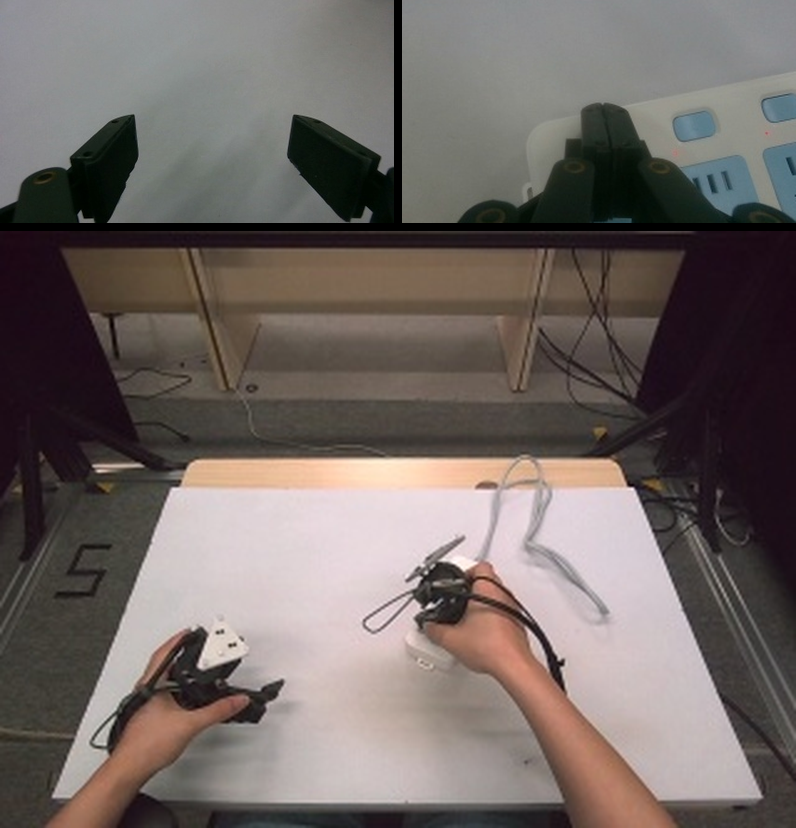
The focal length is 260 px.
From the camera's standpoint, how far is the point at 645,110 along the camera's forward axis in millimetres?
118

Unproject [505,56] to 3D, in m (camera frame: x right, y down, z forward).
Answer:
(-0.055, -0.032, 0.146)

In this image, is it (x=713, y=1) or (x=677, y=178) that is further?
(x=713, y=1)

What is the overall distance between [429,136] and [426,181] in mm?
24

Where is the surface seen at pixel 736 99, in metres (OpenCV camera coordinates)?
(0.062, -0.005, 0.122)

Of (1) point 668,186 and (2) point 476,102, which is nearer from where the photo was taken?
(1) point 668,186

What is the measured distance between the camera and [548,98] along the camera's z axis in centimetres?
14.4

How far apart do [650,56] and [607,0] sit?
1.74 inches

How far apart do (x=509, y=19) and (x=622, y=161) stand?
0.118m

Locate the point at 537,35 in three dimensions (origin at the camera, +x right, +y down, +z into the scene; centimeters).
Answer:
(-3.7, -4.5, 15.1)

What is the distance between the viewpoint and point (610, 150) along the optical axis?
79 mm

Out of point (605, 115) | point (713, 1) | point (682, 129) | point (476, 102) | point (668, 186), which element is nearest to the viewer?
point (668, 186)

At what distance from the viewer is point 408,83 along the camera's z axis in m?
0.137

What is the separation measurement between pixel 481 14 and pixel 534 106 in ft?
0.217

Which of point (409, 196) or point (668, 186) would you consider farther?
point (409, 196)

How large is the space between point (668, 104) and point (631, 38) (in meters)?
0.056

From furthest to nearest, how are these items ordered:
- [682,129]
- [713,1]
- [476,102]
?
[713,1] > [476,102] > [682,129]

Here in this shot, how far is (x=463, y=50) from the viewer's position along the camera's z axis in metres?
0.144

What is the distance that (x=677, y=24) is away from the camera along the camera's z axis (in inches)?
6.34

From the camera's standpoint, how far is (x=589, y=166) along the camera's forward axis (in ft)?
0.241

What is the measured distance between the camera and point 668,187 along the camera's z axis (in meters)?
0.065

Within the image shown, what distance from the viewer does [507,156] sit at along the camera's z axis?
0.135 metres

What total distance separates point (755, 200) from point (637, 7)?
11.9 cm
